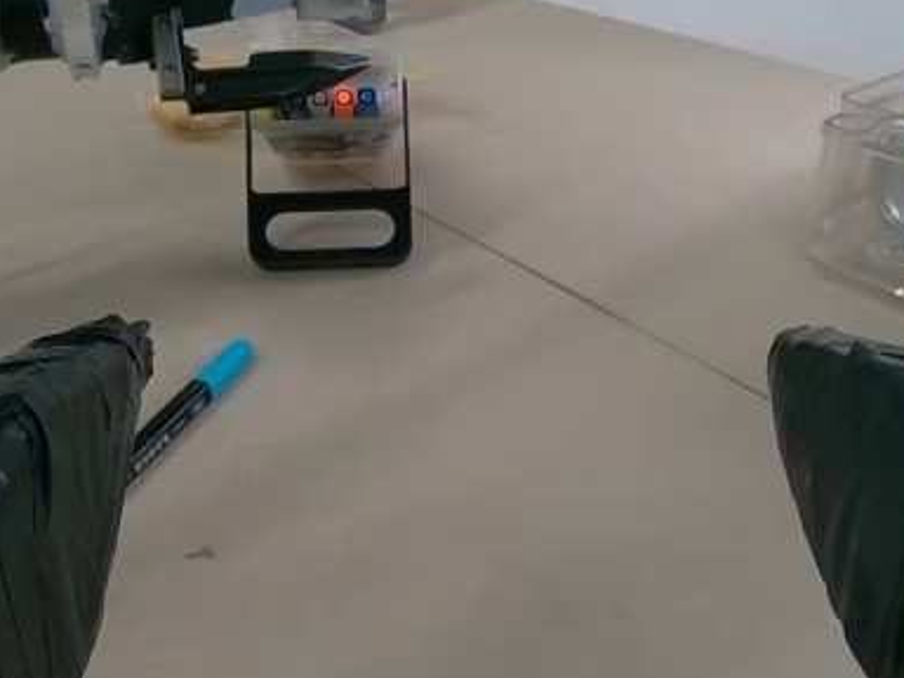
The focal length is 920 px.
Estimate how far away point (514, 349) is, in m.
0.37
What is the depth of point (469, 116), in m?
0.59
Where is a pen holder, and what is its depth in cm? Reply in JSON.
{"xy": [333, 161], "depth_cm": 43.3}
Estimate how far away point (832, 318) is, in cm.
37.7
